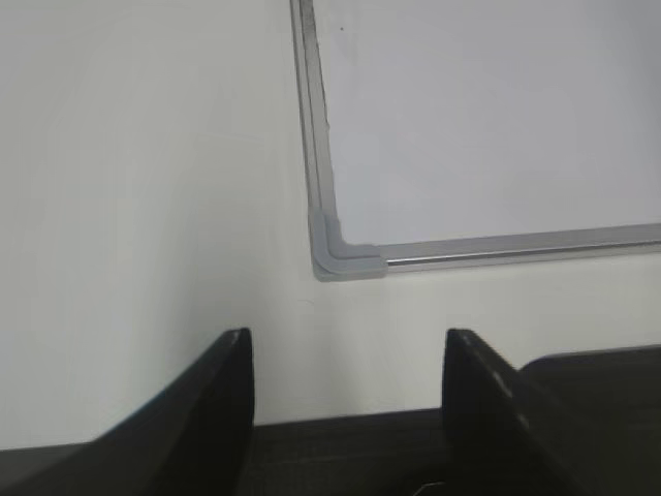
Query: Compute the depth of pixel column 556, row 423 in camera coordinates.
Result: Approximately 0.079 meters
Query: Compute the depth of pixel column 452, row 151 in camera coordinates.
Result: Approximately 0.371 meters
Query: Compute the depth of pixel column 94, row 186 in camera coordinates.
Result: Approximately 0.356 meters
Query: Compute the depth of pixel column 199, row 202 in camera coordinates.
Result: Approximately 0.353 meters
